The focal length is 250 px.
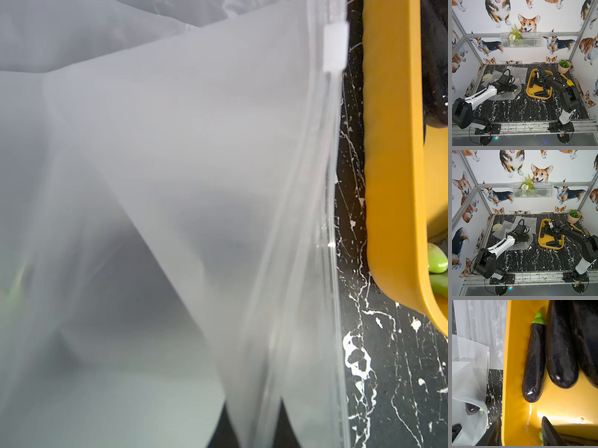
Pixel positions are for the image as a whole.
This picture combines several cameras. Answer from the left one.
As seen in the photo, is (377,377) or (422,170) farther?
(377,377)

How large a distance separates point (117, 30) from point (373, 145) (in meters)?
0.194

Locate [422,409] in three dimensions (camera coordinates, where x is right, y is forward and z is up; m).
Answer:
(0.190, 0.222, -0.166)

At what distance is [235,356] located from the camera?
186mm

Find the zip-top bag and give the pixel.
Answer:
(175, 193)

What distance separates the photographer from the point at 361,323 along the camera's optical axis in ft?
0.698

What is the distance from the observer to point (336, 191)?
209mm

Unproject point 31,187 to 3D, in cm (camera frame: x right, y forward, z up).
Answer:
(-11.0, 15.9, 2.0)

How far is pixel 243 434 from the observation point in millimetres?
63

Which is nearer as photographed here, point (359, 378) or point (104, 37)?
point (104, 37)

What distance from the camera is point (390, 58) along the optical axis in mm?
159

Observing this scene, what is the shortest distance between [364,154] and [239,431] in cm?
22.3

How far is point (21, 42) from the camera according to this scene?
0.167 m

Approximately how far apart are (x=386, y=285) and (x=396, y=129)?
0.335 feet

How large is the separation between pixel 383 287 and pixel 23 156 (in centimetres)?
25.0

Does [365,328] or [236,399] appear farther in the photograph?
[365,328]

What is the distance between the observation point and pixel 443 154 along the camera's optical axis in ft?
0.713

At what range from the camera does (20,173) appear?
0.159 m
